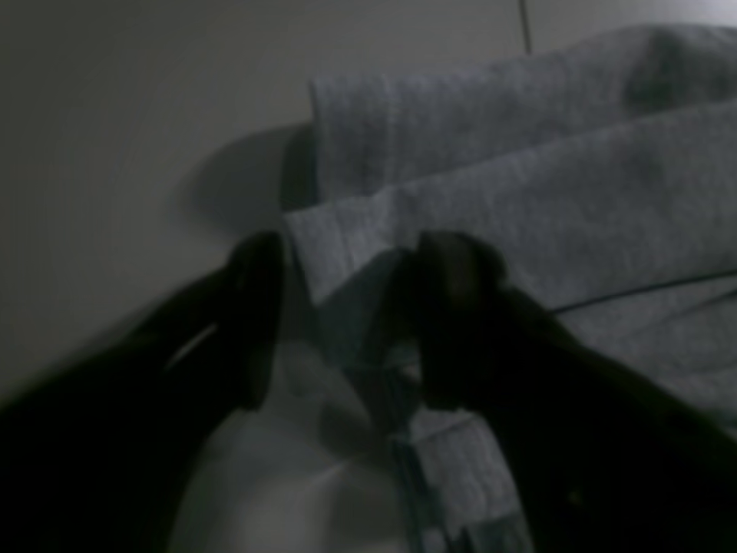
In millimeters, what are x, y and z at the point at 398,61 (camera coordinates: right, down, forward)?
(9, -64, 125)

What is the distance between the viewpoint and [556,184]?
11.7 centimetres

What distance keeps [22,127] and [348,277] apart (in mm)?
104

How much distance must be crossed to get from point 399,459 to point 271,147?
0.10 m

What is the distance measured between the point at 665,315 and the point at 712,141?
0.05 metres

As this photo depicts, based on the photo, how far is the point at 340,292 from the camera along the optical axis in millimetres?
104

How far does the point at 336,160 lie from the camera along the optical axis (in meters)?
0.11

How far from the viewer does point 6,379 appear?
0.12 m

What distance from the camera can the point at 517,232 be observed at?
11.7cm

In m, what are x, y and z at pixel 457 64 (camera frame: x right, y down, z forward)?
(0.027, -0.064, 0.126)

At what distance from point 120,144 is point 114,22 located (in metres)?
0.03

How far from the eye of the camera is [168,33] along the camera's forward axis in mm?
118

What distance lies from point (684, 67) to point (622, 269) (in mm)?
59

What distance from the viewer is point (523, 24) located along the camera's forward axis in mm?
128

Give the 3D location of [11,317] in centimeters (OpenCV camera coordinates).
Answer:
(-10.5, 1.2, 12.0)

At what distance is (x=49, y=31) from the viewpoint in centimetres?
11.5

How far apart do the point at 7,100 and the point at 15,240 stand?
0.04 m

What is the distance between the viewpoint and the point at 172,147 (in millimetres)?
121
